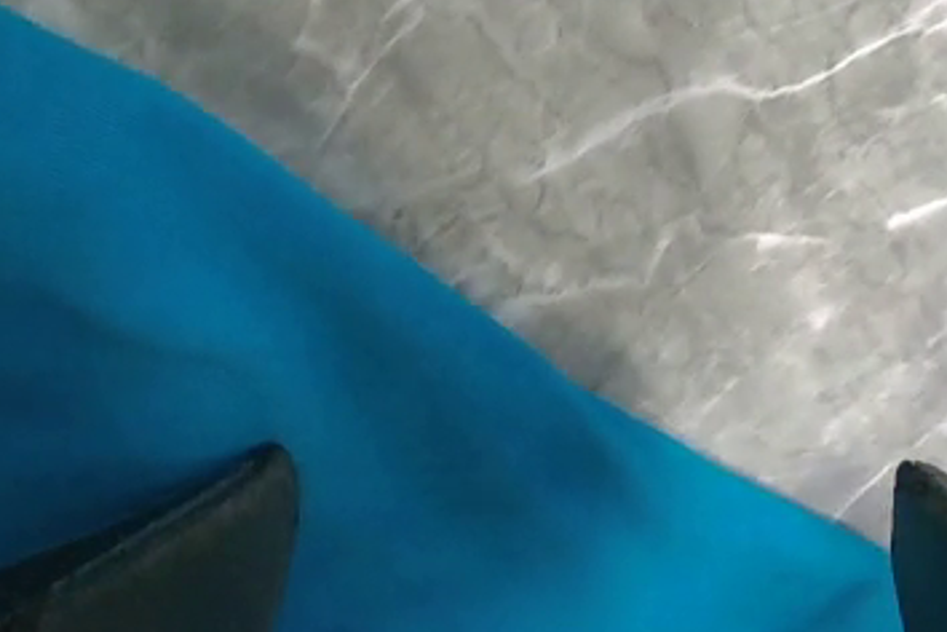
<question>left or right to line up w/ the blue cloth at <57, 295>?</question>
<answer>The answer is left.</answer>
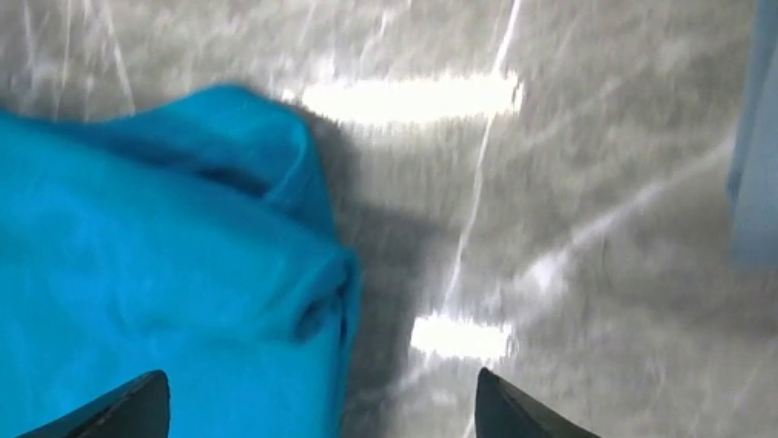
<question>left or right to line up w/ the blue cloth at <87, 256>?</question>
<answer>The answer is left.</answer>
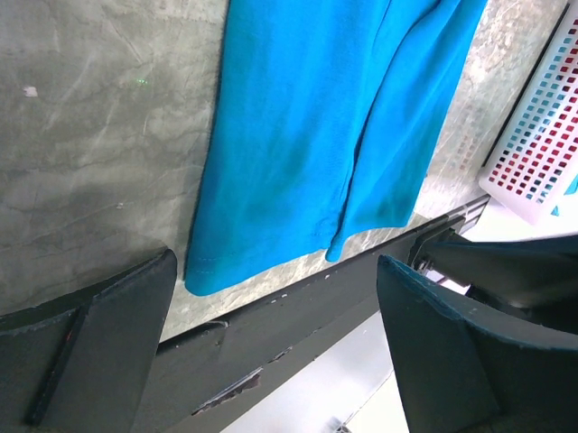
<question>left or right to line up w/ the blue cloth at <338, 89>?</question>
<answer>The answer is right.</answer>
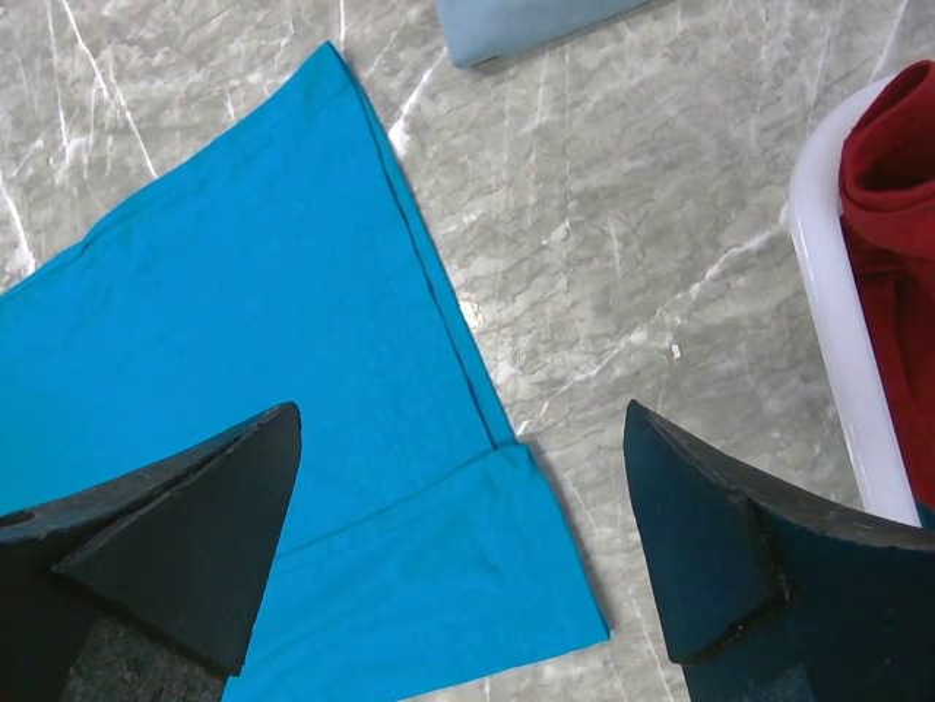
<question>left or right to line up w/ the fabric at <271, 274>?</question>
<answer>The answer is left.</answer>
